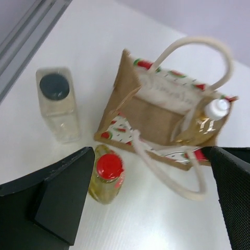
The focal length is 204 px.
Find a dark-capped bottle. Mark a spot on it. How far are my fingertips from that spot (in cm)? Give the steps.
Where the fingertips would meet: at (150, 151), depth ≈ 14.9 cm
Dark-capped bottle: at (57, 104), depth ≈ 27.1 cm
Ahead = object depth − fingertip depth = 27.1 − 14.9 = 12.2 cm
Right of the fingertips ≈ -12.3 cm
Down from the fingertips ≈ -4.7 cm
Total distance = √(ahead² + right² + down²) = √(12.2² + (-12.3)² + (-4.7)²) = 18.0 cm
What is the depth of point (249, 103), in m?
0.58
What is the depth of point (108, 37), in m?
0.52
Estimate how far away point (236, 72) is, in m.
0.61
